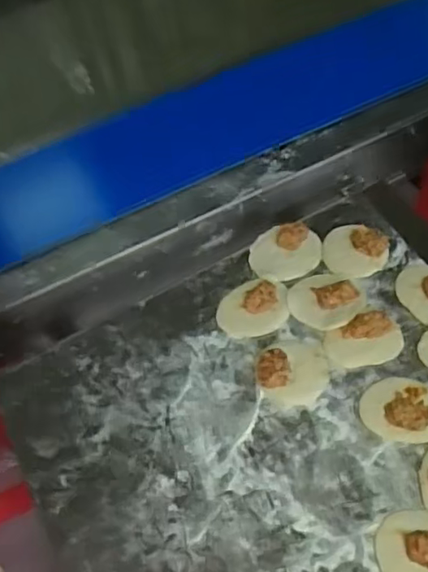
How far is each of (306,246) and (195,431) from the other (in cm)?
29.1

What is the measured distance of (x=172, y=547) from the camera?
619 mm

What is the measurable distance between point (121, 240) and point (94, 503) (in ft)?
1.146

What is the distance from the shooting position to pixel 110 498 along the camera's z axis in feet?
2.156

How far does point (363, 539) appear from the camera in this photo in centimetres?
58.9

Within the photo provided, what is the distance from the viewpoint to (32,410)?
758 millimetres

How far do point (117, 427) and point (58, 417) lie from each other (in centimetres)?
8.1

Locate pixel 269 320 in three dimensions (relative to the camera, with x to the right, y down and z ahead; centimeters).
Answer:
(7.1, 4.5, 75.8)

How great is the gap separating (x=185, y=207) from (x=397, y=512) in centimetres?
48.4

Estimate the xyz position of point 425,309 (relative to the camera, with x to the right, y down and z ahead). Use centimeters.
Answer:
(26.4, 2.9, 72.6)

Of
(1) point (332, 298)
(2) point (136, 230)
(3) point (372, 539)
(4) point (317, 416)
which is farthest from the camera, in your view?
(2) point (136, 230)

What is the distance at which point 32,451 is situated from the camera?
71.7 centimetres

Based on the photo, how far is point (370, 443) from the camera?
64.2 cm

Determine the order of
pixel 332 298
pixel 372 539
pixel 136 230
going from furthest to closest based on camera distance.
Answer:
1. pixel 136 230
2. pixel 332 298
3. pixel 372 539

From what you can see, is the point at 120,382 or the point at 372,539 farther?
the point at 120,382

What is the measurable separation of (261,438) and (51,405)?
0.264 meters

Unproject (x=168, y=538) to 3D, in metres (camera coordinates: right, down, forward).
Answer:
(-0.047, 0.263, 0.626)

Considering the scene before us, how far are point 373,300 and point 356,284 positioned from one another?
0.031 metres

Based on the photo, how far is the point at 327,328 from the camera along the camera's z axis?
0.737 metres

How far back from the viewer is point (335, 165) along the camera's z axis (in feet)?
2.855

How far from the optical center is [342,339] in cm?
72.3

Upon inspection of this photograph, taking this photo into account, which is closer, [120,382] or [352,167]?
[120,382]
